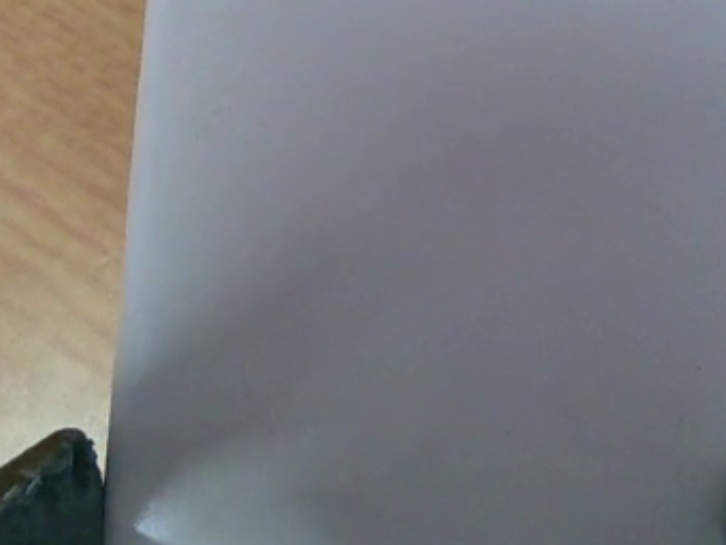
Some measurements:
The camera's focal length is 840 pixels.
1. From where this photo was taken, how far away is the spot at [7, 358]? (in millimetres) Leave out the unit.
137
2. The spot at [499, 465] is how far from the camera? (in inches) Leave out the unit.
3.4
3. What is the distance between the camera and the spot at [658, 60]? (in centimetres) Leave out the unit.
8.1
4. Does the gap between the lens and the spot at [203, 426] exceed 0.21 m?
No.
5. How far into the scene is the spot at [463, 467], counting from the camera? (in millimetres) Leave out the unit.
87
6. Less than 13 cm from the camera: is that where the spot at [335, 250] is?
Yes.
